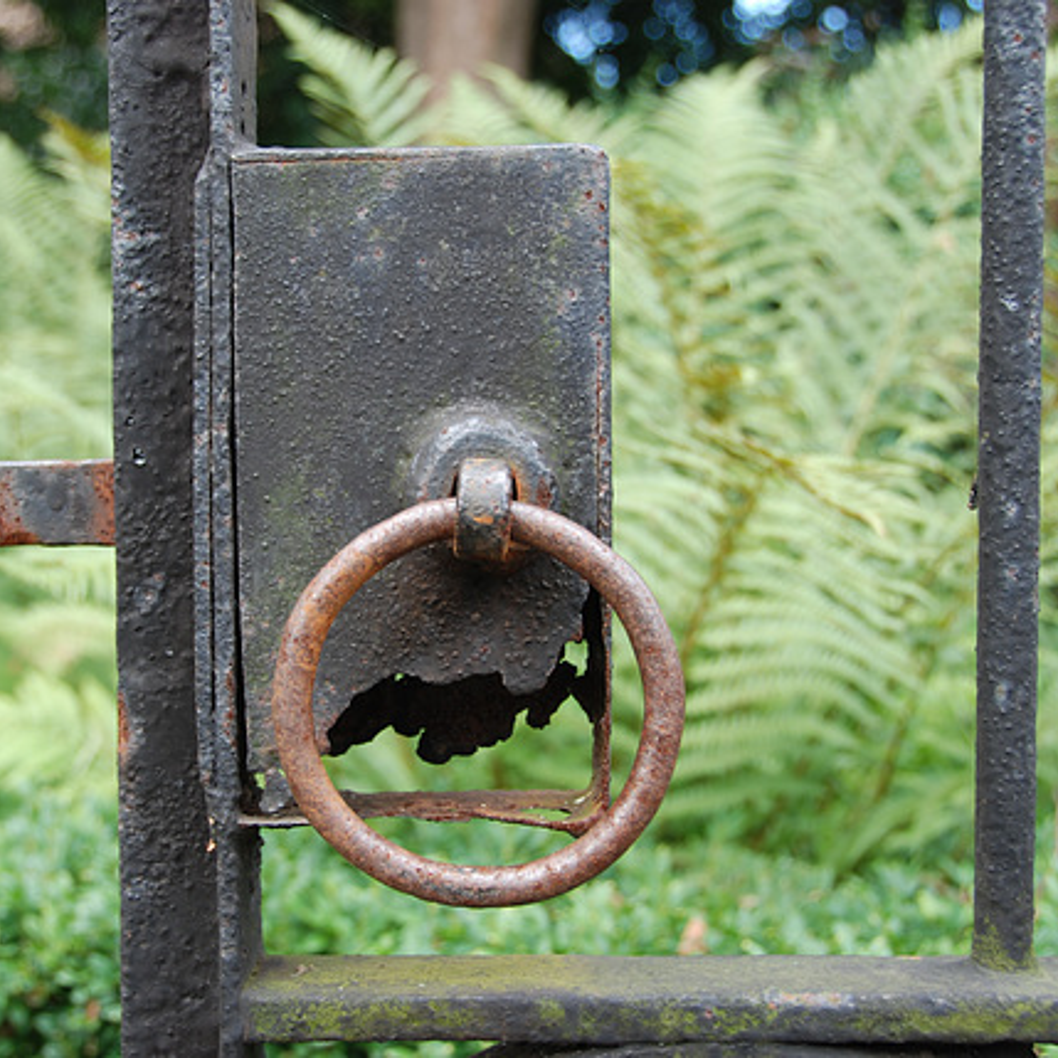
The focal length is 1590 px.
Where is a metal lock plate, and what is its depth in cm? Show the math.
Position in the image: (410, 398)
Opposite edges: (410, 812), (420, 151)
Size in the image = √((420 − 410)² + (812 − 151)²) = 661 px
Actual size ≈ 14.3 cm
Distance = focal length × actual size ÷ size in the image = 1590 × 14.3 ÷ 661 = 34.4 cm
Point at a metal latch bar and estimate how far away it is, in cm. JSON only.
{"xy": [13, 504], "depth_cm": 37.0}
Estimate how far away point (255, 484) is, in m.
0.35
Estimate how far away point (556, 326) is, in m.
0.34
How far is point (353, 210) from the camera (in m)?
0.34
